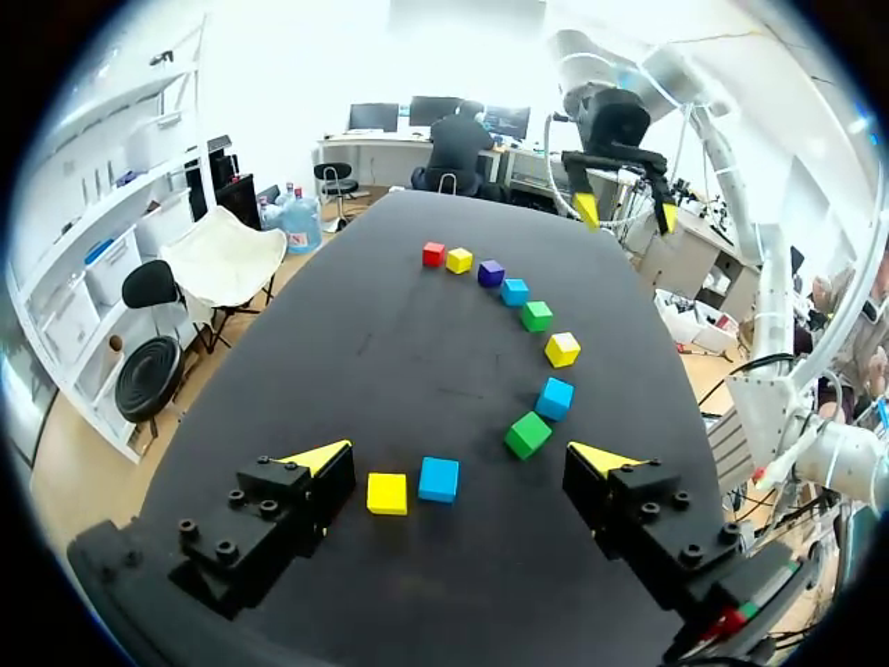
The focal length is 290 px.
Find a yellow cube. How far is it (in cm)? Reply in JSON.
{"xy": [386, 489], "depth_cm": 20.6}
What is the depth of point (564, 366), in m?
0.364
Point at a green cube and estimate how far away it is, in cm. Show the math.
Position in the image: (529, 431)
Edge pixels: (512, 450), (543, 419)
Apparent size = sqrt((543 - 512)^2 + (450 - 419)^2) = 44 px
True size ≈ 4.1 cm
Distance = focal length * true size / apparent size = 290 * 4.1 / 44 = 27.0 cm
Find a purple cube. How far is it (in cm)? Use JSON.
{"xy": [492, 274], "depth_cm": 45.2}
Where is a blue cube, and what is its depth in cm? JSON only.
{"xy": [439, 473], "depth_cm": 22.2}
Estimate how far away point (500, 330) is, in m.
0.399
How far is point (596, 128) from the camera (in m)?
0.233
